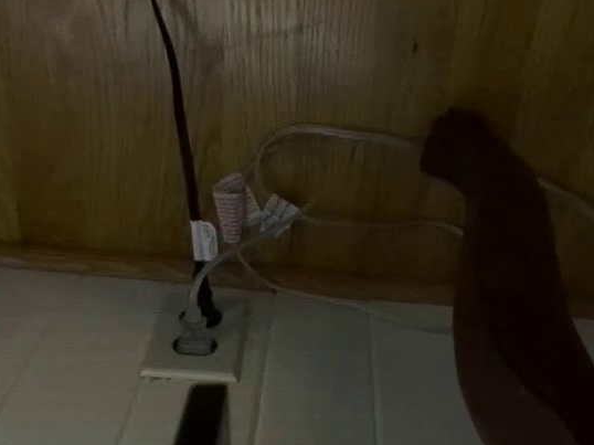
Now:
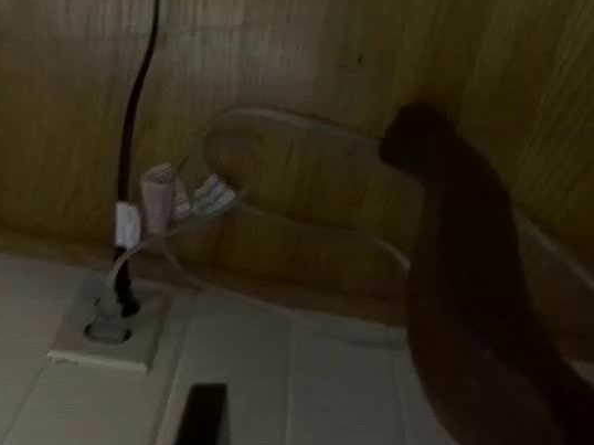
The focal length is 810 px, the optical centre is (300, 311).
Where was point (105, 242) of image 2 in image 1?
[184, 257]
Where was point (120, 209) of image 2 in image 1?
[194, 226]
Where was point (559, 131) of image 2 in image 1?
out of view
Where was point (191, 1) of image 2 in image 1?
[243, 13]
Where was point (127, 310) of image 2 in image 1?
[211, 322]
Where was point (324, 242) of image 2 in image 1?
[395, 233]
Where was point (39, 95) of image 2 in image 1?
[106, 121]
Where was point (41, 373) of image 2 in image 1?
[137, 391]
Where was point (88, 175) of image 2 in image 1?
[160, 192]
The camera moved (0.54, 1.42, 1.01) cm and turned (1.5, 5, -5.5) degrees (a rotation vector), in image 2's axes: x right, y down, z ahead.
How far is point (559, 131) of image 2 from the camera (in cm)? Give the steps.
Same point in image 1: out of view, so can't triangulate
Estimated depth ≈ 60.9 cm
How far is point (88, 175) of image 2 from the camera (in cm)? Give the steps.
Same point in image 1: (160, 192)
Lens distortion: small
Corrected for the turn = (160, 192) rotated by (-1.5, -5, 5.5) degrees = (98, 195)
Shift in y = 195 - 175 = 20 px
Pixels from centre = 195 - 311 = -116 px
Depth = (focal length * move down - pixels from centre * move ahead) / shift = (810 * 1.42 - (-116) * 1.01) / 20 = (1150.2 - (-117.16)) / 20 = 1267.36 / 20 = 63.4 cm
